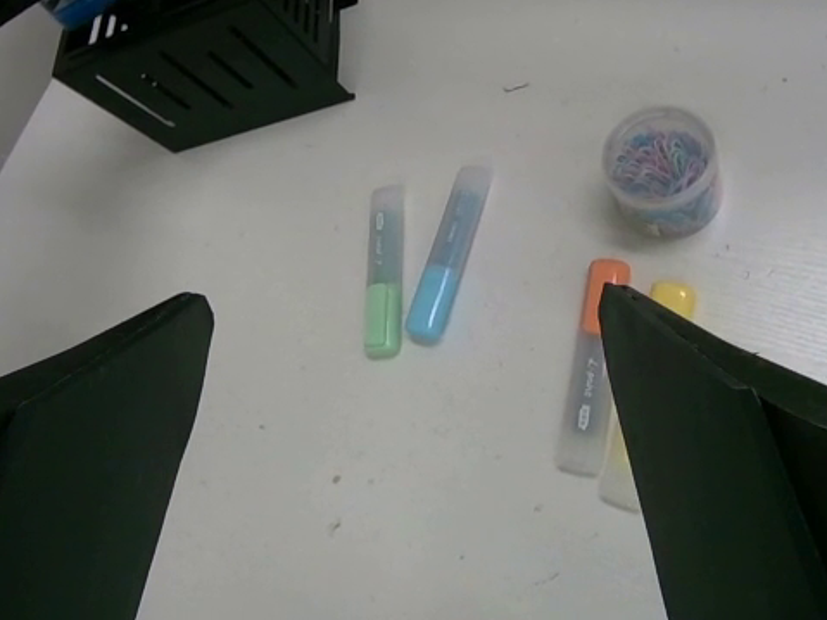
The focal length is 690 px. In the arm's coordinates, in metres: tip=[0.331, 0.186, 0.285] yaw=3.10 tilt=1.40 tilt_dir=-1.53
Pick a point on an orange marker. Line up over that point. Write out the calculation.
Orange marker: at (589, 366)
Where the gripper would land: (625, 469)
Gap right in the picture: about -0.009 m
Gap up in the picture: about 0.053 m
Picture right, in the arm's axes = (cos(yaw), sin(yaw)) = (cos(3.10), sin(3.10)) = (-0.999, 0.042)
Picture up, in the arm's axes = (-sin(yaw), cos(yaw)) = (-0.042, -0.999)
Move = gap right * picture right + gap up * picture up = -0.009 * (-0.999, 0.042) + 0.053 * (-0.042, -0.999) = (0.007, -0.053) m
Target = tip + move = (0.331, 0.186) + (0.007, -0.053) = (0.338, 0.133) m
Distance to move = sqrt(0.007^2 + (-0.053)^2) = 0.053 m
Lined up to begin with (within 0.02 m)? 0.053 >= 0.02, so no
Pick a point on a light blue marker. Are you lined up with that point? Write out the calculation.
Light blue marker: at (448, 254)
Where the gripper would land: (625, 469)
Gap right in the picture: about -0.089 m
Gap up in the picture: about 0.134 m
Picture right, in the arm's axes = (cos(yaw), sin(yaw)) = (cos(3.10), sin(3.10)) = (-0.999, 0.042)
Picture up, in the arm's axes = (-sin(yaw), cos(yaw)) = (-0.042, -0.999)
Move = gap right * picture right + gap up * picture up = -0.089 * (-0.999, 0.042) + 0.134 * (-0.042, -0.999) = (0.083, -0.138) m
Target = tip + move = (0.331, 0.186) + (0.083, -0.138) = (0.414, 0.048) m
Distance to move = sqrt(0.083^2 + (-0.138)^2) = 0.161 m
Lined up (within 0.02 m)? 0.161 >= 0.02, so no
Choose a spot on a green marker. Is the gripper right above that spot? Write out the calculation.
Green marker: at (384, 297)
Where the gripper would land: (625, 469)
Gap right in the picture: about -0.135 m
Gap up in the picture: about 0.113 m
Picture right, in the arm's axes = (cos(yaw), sin(yaw)) = (cos(3.10), sin(3.10)) = (-0.999, 0.042)
Picture up, in the arm's axes = (-sin(yaw), cos(yaw)) = (-0.042, -0.999)
Move = gap right * picture right + gap up * picture up = -0.135 * (-0.999, 0.042) + 0.113 * (-0.042, -0.999) = (0.130, -0.119) m
Target = tip + move = (0.331, 0.186) + (0.130, -0.119) = (0.461, 0.067) m
Distance to move = sqrt(0.130^2 + (-0.119)^2) = 0.176 m
Lined up (within 0.02 m)? 0.176 >= 0.02, so no
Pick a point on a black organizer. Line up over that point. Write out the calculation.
Black organizer: at (216, 56)
Where the gripper would land: (625, 469)
Gap right in the picture: about -0.229 m
Gap up in the picture: about 0.285 m
Picture right, in the arm's axes = (cos(yaw), sin(yaw)) = (cos(3.10), sin(3.10)) = (-0.999, 0.042)
Picture up, in the arm's axes = (-sin(yaw), cos(yaw)) = (-0.042, -0.999)
Move = gap right * picture right + gap up * picture up = -0.229 * (-0.999, 0.042) + 0.285 * (-0.042, -0.999) = (0.217, -0.294) m
Target = tip + move = (0.331, 0.186) + (0.217, -0.294) = (0.548, -0.108) m
Distance to move = sqrt(0.217^2 + (-0.294)^2) = 0.365 m
Lined up to begin with (within 0.02 m)? 0.365 >= 0.02, so no
